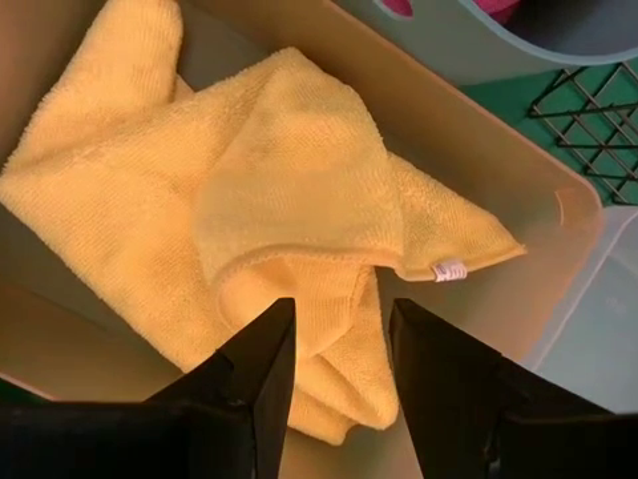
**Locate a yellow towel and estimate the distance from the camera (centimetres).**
249,200, 17.3 centimetres

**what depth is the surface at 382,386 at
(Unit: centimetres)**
21.6 centimetres

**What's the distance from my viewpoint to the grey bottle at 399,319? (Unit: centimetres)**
No grey bottle in this image

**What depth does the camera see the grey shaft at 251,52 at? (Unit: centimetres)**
Not in this picture

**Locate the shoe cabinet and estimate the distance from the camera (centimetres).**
Not in view

